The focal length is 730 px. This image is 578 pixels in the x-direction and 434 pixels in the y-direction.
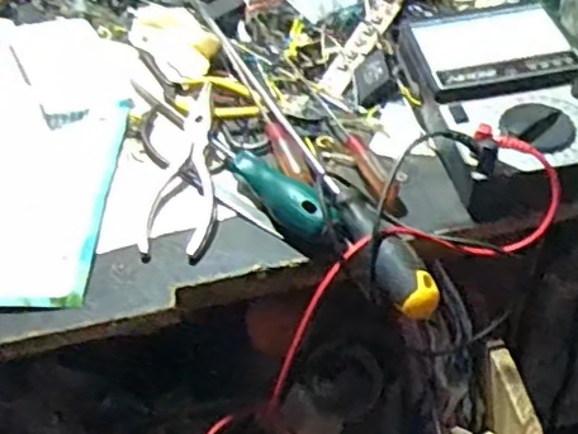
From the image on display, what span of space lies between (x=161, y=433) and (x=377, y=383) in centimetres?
16.4

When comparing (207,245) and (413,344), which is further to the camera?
(413,344)

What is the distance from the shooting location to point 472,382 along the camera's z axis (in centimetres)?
50.8

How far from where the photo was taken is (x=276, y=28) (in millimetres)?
630

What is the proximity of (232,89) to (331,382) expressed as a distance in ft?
0.76

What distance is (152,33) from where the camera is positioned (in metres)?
0.63

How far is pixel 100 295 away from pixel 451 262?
259 mm

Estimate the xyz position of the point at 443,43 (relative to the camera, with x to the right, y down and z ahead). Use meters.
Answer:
(0.111, -0.124, 0.526)

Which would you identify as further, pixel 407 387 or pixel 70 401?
pixel 407 387

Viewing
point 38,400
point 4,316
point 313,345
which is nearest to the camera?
point 4,316

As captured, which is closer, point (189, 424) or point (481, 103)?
point (481, 103)

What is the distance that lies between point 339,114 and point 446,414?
22.8cm

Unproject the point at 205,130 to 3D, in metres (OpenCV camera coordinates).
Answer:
(-0.060, -0.063, 0.525)

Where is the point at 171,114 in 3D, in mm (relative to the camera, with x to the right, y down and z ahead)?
(-90, -78, 560)

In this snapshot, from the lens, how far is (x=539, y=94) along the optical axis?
48.8cm

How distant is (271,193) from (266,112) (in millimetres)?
82

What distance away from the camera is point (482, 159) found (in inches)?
17.28

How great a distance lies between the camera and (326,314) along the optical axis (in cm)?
54.7

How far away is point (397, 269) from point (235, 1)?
12.56 inches

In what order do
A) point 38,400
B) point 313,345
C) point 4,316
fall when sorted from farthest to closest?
point 313,345 > point 38,400 > point 4,316

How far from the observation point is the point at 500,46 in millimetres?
526

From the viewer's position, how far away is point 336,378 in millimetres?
540

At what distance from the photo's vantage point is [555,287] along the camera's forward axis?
57.4 cm
